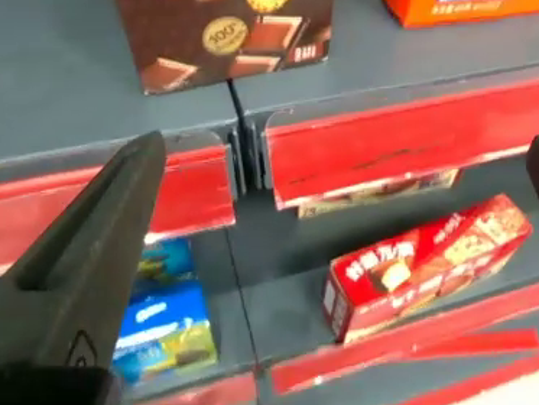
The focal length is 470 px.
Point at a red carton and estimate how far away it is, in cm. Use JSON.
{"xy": [425, 263], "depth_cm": 39.4}
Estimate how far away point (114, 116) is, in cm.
20.2
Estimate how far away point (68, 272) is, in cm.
7.7
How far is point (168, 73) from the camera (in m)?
0.197
